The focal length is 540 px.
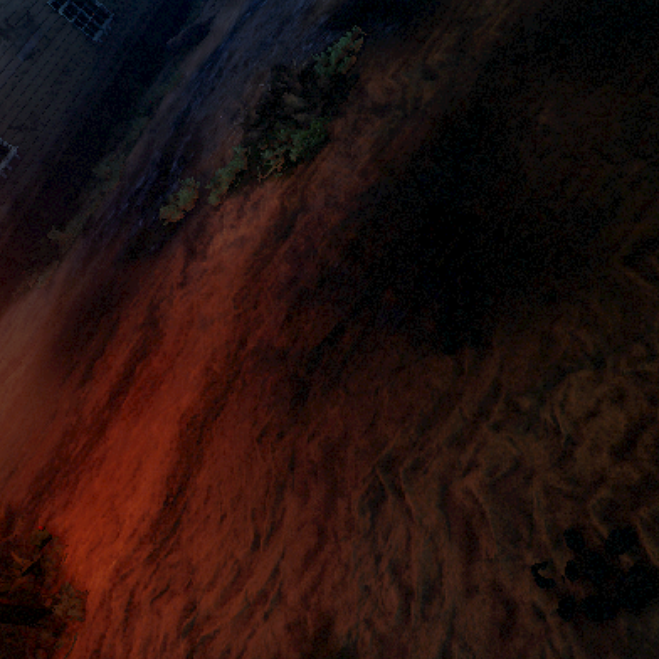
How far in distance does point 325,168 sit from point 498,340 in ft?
11.3

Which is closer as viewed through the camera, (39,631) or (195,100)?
(39,631)

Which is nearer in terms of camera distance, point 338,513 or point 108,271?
point 338,513

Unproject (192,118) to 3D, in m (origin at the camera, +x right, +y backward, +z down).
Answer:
(-2.91, -11.11, -4.53)

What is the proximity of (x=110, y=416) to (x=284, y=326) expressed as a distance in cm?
303

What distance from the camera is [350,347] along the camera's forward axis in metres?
4.42

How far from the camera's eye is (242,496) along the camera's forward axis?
15.1 feet

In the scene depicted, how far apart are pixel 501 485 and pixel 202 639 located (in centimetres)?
248

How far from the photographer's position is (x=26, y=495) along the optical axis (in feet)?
25.0

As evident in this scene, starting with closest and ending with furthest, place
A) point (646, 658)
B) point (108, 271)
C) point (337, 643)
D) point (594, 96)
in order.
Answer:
point (646, 658) < point (337, 643) < point (594, 96) < point (108, 271)

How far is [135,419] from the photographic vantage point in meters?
6.48

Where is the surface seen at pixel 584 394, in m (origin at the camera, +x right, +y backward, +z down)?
(1.39, -2.91, 0.33)

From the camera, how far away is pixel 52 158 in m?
14.6

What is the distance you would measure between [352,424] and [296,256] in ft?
7.29

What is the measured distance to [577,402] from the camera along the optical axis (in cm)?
292

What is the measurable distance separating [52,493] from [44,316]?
17.6 feet

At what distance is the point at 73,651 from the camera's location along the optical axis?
5.24 metres

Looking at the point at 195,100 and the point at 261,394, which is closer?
the point at 261,394

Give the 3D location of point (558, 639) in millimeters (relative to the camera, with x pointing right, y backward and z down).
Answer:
(1038, -2586, 1360)

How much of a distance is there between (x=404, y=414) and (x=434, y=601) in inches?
43.1

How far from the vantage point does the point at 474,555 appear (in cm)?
304

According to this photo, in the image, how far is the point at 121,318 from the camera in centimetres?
830

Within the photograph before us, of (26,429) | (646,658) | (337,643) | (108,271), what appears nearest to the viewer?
(646,658)
